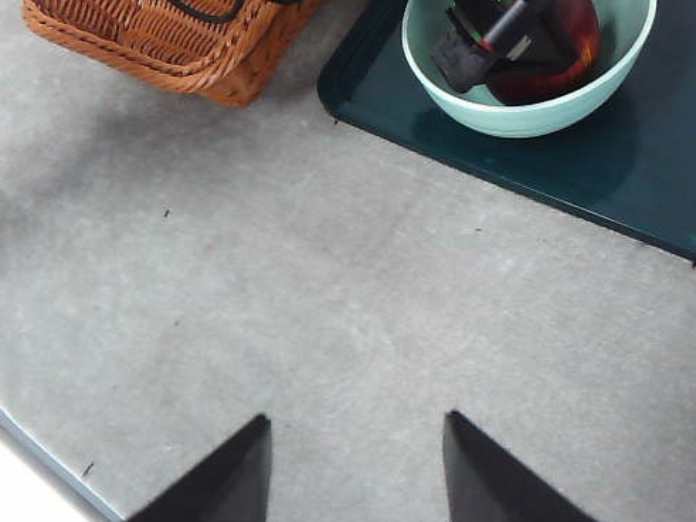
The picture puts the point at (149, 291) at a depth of 39 cm.
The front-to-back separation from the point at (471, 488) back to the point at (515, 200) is 24 cm.
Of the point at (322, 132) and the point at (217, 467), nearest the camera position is the point at (217, 467).
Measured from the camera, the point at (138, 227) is 41 cm away.
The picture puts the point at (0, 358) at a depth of 40 cm.
